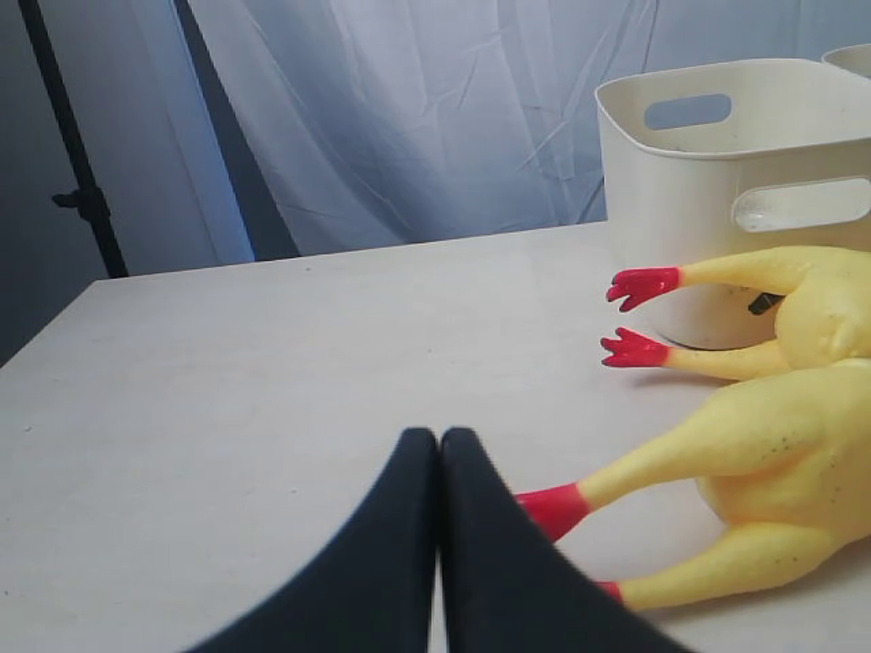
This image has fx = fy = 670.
Horizontally, the rubber chicken located at (776, 448) is offset from the gripper to the right.
The along-axis distance from the fingertips to the rubber chicken located at (776, 448) works out to 137 millimetres.
